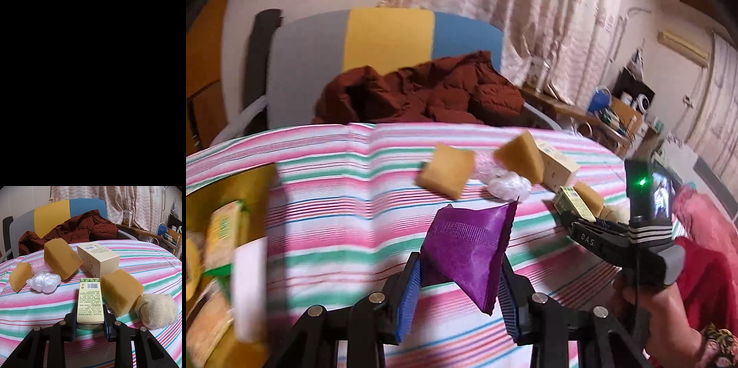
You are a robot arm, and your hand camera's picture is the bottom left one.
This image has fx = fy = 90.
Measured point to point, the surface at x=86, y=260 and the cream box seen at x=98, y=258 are 48 mm apart.
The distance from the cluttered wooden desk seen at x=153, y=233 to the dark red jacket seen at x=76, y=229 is 910 mm.
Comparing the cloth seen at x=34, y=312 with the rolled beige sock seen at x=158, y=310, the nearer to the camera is the rolled beige sock.
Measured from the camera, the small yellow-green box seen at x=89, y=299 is 105 mm away.
